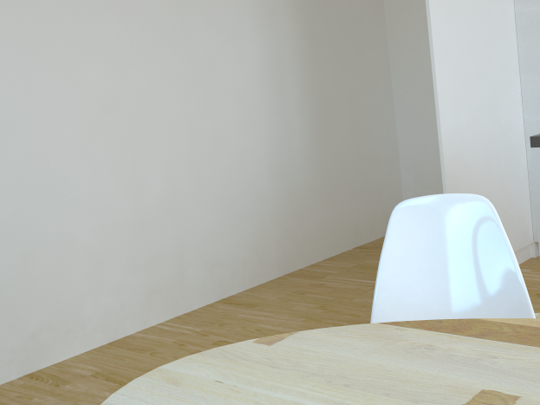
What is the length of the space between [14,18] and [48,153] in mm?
657

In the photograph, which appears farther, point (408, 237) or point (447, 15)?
point (447, 15)

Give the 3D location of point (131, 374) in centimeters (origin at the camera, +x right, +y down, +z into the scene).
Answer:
(-63, 78, 359)

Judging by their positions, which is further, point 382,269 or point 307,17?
point 307,17

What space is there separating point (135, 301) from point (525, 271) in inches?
87.7

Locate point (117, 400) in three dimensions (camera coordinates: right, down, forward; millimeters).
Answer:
(-259, 335, 1348)

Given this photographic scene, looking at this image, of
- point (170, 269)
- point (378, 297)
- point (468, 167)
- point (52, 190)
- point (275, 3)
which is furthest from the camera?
point (275, 3)

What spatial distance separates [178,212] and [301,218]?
105 centimetres

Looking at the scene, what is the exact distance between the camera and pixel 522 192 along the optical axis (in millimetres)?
4561

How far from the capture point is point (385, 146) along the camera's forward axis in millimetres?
5843

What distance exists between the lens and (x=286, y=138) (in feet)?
16.5

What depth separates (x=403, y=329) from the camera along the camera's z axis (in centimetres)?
152

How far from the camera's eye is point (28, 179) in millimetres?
3745

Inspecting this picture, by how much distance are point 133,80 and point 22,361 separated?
5.00 feet

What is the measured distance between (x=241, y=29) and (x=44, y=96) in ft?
4.67

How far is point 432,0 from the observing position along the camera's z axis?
381cm

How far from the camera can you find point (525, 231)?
181 inches

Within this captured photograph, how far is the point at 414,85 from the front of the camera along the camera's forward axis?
5758 mm

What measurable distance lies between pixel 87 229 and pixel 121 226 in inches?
8.0

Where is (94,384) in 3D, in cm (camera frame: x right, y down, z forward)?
(-78, 81, 352)

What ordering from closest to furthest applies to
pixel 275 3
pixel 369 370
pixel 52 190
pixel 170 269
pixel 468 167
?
pixel 369 370 < pixel 52 190 < pixel 468 167 < pixel 170 269 < pixel 275 3

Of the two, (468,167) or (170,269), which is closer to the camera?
(468,167)

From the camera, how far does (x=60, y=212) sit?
152 inches
